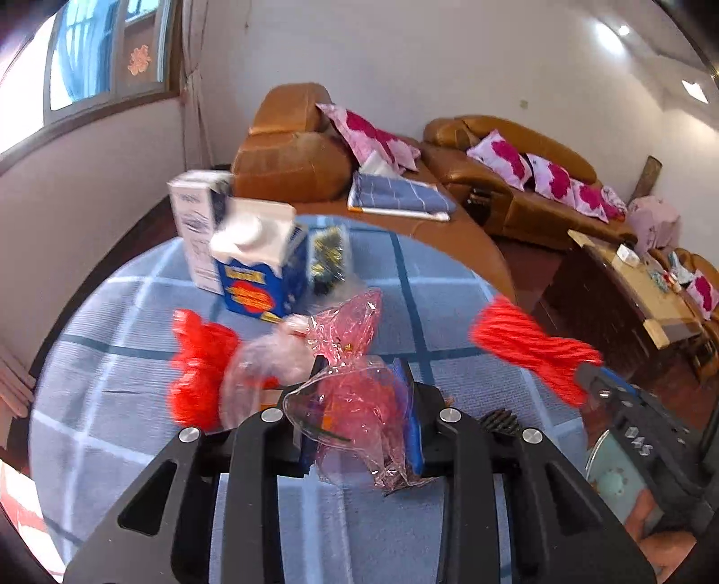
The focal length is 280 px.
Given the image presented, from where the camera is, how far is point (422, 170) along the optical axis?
1.583 m

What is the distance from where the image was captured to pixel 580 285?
1.071 meters

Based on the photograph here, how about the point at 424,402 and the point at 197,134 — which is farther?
the point at 197,134

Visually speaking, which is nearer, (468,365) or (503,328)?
(503,328)

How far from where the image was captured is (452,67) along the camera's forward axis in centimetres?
166.0

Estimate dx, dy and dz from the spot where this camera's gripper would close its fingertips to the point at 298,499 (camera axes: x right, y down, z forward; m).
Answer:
(-0.041, 0.103, 0.017)

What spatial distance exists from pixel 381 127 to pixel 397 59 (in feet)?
2.137

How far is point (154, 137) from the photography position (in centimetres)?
127.2

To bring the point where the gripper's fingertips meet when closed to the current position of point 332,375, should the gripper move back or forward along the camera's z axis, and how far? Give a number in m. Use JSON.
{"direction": "back", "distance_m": 0.033}

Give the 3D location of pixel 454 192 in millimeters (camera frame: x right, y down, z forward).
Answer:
(565, -618, 1521)

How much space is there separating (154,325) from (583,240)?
1628 millimetres

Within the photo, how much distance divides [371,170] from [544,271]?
4.384 ft

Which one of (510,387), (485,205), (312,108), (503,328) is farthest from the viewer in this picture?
(485,205)

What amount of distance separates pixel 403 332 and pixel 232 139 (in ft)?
8.097

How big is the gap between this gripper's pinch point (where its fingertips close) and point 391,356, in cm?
12.3

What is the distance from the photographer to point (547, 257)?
5.691 ft

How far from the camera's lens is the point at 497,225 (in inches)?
65.00

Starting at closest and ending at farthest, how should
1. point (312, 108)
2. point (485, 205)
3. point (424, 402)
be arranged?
point (424, 402) < point (312, 108) < point (485, 205)

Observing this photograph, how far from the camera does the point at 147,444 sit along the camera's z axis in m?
0.147

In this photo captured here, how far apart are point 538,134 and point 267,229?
8.932ft

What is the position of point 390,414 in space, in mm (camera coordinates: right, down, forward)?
(11, 42, 91)

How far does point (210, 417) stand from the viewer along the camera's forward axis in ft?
0.530

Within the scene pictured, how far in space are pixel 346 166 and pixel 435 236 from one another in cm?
49.5

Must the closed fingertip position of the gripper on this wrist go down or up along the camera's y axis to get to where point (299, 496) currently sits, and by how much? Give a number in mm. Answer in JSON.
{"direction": "down", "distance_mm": 101}

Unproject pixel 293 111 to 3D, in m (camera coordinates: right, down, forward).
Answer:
(-0.288, -0.803, 0.990)

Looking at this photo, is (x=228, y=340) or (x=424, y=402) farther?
(x=228, y=340)

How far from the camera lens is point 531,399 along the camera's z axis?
0.211 metres
